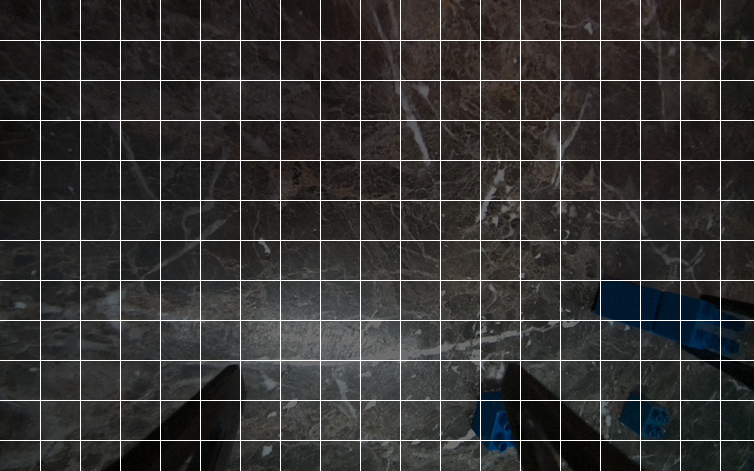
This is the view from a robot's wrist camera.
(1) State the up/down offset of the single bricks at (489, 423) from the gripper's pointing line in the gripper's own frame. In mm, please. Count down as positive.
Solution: +128
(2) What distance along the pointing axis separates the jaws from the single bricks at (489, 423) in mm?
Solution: 55
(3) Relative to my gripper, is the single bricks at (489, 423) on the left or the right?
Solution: right
